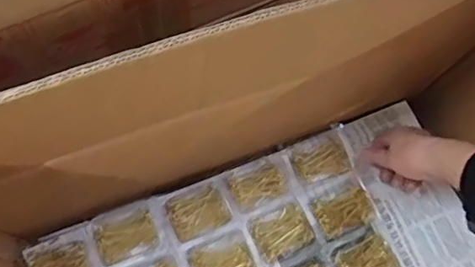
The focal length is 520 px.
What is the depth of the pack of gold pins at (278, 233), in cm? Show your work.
Opposite edges: (256, 245), (307, 220)
Actual span ~ 7.1 cm
Apparent span = sqrt((307 - 256)**2 + (245 - 220)**2) = 57 px
Distance from the camera = focal length * actual span / apparent span = 520 * 7.1 / 57 = 64.8 cm
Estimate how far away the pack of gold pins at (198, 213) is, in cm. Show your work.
Opposite edges: (170, 223), (223, 199)
Actual span ~ 7.5 cm
Apparent span = sqrt((223 - 170)**2 + (223 - 199)**2) = 58 px
Distance from the camera = focal length * actual span / apparent span = 520 * 7.5 / 58 = 67.2 cm
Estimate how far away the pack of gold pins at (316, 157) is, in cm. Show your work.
Opposite edges: (294, 171), (346, 149)
Actual span ~ 7.6 cm
Apparent span = sqrt((346 - 294)**2 + (171 - 149)**2) = 56 px
Distance from the camera = focal length * actual span / apparent span = 520 * 7.6 / 56 = 70.6 cm
